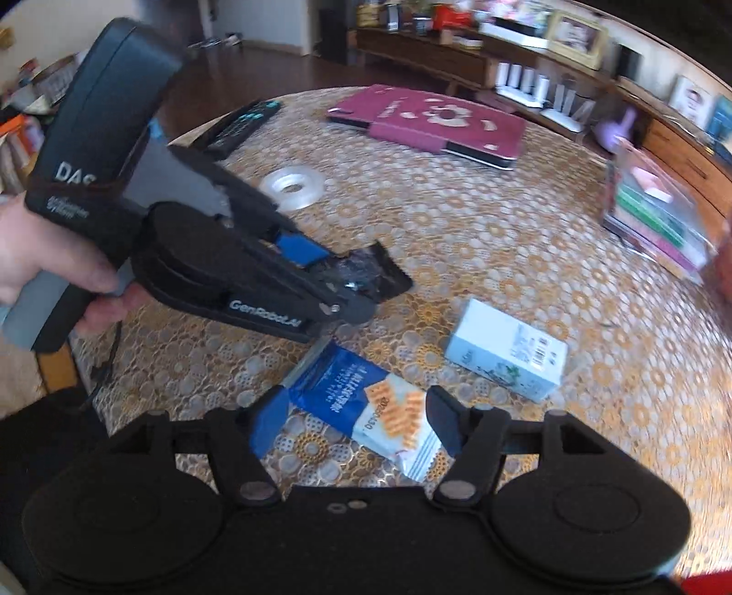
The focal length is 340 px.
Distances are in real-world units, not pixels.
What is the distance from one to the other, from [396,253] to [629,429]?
0.225m

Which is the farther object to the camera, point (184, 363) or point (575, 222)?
point (575, 222)

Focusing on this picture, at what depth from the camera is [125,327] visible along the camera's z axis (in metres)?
0.226

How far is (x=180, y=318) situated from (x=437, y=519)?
235 millimetres

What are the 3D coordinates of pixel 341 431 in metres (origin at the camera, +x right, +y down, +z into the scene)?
(-0.009, 0.062, 0.170)

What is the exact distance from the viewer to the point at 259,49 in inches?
109.67

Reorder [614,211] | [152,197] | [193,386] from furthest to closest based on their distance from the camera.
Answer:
[614,211], [193,386], [152,197]

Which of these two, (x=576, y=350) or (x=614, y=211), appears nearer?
(x=576, y=350)

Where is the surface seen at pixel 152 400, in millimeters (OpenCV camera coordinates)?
(-138, 59, 193)

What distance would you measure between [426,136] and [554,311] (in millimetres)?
244

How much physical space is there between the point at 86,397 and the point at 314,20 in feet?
10.588

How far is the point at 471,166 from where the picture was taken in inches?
13.59

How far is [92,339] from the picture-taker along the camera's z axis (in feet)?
0.718

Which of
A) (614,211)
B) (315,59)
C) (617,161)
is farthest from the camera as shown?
(315,59)

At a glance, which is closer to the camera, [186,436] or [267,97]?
[186,436]

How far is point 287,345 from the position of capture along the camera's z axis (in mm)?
217

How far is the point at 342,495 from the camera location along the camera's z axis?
52 mm

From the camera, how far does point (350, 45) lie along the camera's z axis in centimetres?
191.3

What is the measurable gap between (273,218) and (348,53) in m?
2.575

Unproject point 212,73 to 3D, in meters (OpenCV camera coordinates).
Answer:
(-1.338, -2.181, 2.340)

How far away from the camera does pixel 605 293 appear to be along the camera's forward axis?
241 mm

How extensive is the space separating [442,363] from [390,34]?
7.390ft

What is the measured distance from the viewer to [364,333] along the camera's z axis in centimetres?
22.2
